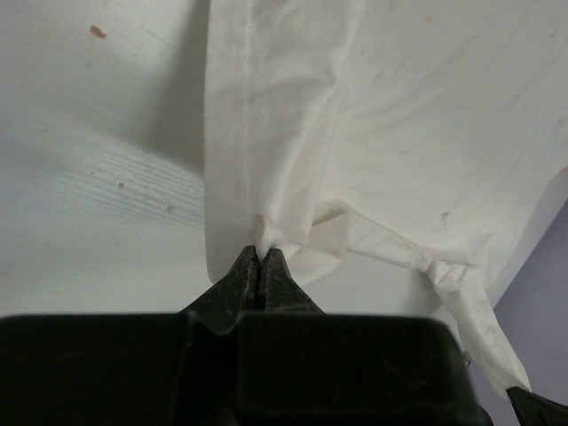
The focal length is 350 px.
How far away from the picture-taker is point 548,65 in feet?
1.36

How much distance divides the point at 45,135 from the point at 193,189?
8.7cm

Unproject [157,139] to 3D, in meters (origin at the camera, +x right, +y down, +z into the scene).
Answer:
(-0.070, -0.045, 0.202)

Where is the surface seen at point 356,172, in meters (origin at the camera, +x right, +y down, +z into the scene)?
(0.070, -0.039, 0.309)

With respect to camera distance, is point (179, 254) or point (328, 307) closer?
point (179, 254)

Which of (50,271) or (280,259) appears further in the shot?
(50,271)

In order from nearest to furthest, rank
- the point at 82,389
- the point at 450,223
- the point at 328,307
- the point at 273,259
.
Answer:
the point at 82,389 < the point at 273,259 < the point at 328,307 < the point at 450,223

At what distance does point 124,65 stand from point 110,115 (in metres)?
0.03

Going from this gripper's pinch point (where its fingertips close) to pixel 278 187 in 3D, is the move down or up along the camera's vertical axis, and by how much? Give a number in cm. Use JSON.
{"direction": "up", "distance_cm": 3.4}

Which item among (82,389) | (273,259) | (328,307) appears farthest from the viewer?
(328,307)

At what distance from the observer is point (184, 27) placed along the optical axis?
18.4 cm

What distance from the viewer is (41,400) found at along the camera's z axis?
0.03m

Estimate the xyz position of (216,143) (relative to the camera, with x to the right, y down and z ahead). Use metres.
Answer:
(-0.036, -0.044, 0.208)

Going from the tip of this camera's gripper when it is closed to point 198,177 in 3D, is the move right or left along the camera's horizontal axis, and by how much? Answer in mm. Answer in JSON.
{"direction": "left", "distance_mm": 46}

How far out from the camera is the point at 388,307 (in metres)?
0.47

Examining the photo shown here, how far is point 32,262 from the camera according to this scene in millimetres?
195

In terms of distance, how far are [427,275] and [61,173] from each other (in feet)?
1.49

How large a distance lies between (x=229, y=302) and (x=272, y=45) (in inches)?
7.05

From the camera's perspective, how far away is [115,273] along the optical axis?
0.23 meters

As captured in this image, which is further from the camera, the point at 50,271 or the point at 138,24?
the point at 50,271

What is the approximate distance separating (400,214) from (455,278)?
0.18m

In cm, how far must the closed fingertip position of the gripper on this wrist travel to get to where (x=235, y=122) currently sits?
9.9

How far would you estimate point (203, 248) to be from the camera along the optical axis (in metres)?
0.26

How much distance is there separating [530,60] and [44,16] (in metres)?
0.46

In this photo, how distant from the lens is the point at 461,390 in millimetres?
30

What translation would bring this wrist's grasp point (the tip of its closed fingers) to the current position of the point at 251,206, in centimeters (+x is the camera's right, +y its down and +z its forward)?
(-0.9, -2.2, 4.5)

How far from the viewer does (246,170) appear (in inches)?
7.96
